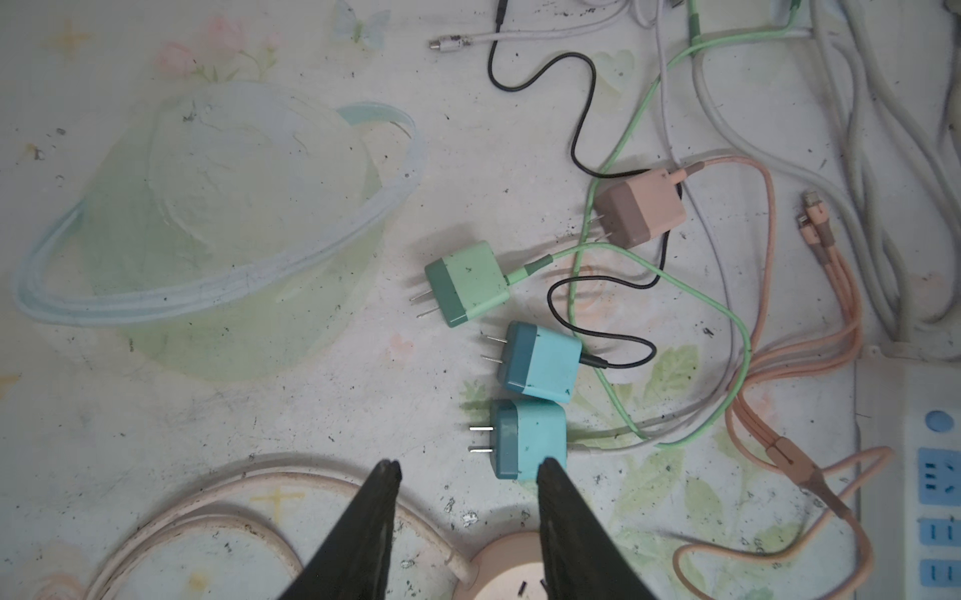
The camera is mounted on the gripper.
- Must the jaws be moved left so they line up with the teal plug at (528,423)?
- no
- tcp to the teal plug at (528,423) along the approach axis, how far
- 90 mm
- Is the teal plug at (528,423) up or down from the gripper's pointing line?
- down
